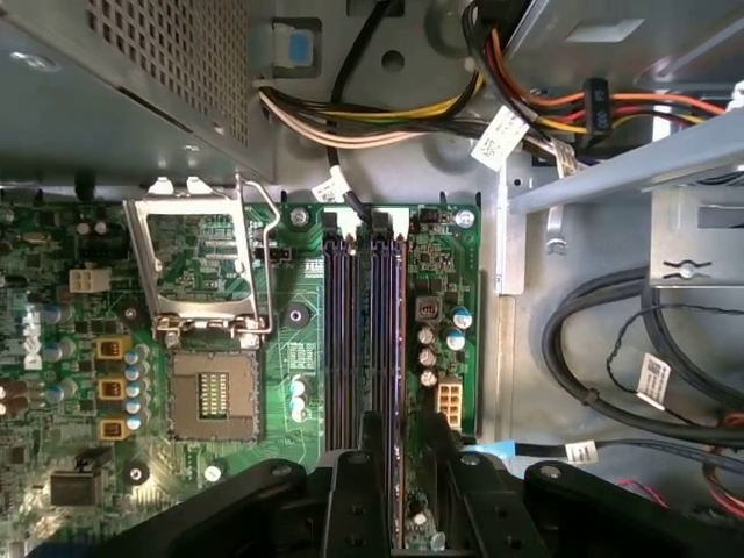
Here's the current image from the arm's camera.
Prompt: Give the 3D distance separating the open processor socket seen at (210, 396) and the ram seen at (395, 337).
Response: 0.088 meters

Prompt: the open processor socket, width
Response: 0.040 meters

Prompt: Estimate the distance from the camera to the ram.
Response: 0.194 meters

